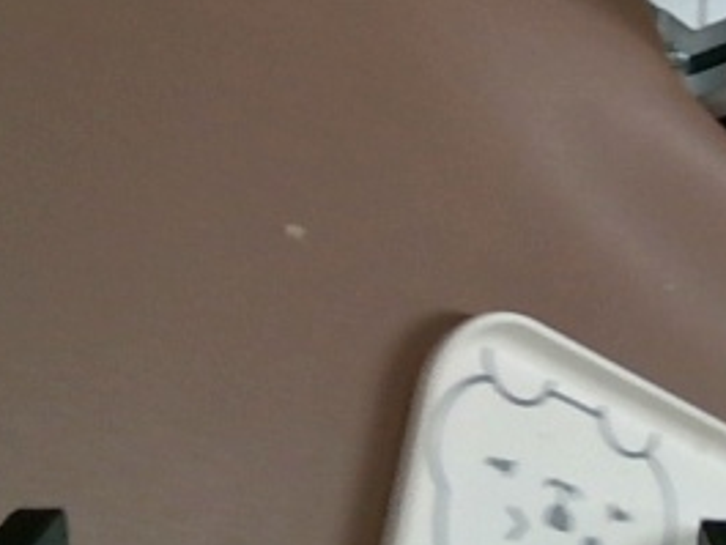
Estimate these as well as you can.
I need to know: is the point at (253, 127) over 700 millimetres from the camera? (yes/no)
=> no
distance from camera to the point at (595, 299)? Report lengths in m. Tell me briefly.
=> Looking through the camera, the point at (595, 299) is about 0.384 metres away.
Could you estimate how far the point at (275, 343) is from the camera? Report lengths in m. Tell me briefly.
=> From where the picture was taken, the point at (275, 343) is about 0.301 metres away.
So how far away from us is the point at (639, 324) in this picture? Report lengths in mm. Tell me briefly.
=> Looking through the camera, the point at (639, 324) is about 397 millimetres away.
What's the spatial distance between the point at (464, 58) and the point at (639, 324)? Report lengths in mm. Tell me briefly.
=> Going straight from the point at (464, 58) to the point at (639, 324) covers 121 millimetres.
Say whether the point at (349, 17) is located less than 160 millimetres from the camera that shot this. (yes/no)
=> no
